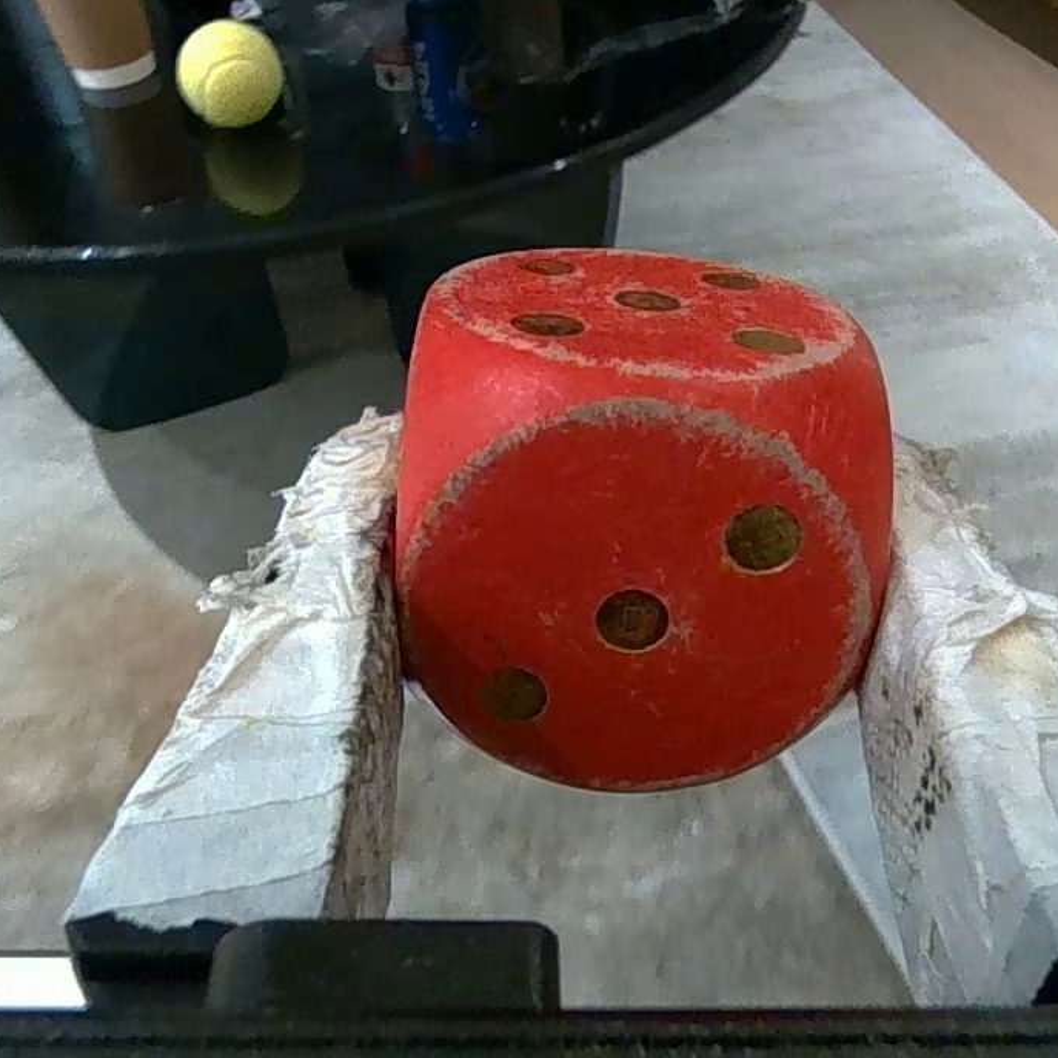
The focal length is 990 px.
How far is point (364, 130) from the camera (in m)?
0.646
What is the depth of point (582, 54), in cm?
71.7
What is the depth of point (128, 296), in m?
0.978
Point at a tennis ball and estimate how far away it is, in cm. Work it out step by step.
Position in the image: (228, 59)
Edges: (193, 110), (266, 37)
Span in the image = sqrt((266 - 193)**2 + (110 - 37)**2) = 103 px
Physical span ~ 6.5 cm
Distance from the camera = focal length * physical span / span in the image = 990 * 6.5 / 103 = 62.5 cm
